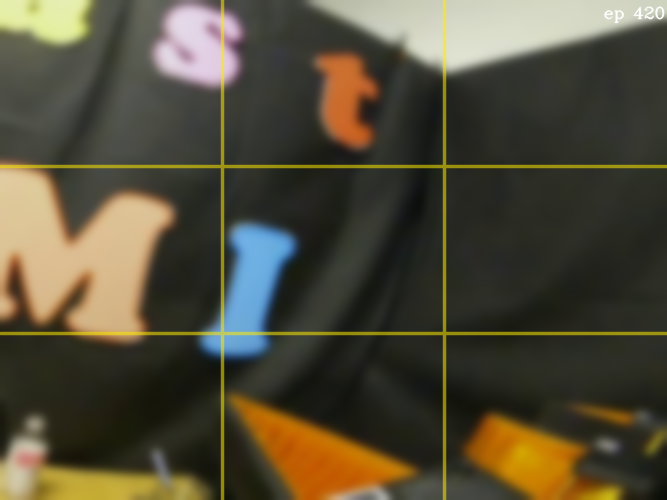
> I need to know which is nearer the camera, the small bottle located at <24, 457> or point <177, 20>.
small bottle located at <24, 457>
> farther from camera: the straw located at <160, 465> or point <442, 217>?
point <442, 217>
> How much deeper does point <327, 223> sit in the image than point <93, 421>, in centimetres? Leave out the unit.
28.7
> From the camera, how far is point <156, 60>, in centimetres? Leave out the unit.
76.7
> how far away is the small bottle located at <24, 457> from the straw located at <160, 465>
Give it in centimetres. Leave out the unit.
24.4
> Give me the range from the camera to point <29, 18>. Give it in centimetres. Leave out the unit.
59.7
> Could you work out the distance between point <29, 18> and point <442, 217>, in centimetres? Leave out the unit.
106.4
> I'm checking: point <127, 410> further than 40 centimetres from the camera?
Yes
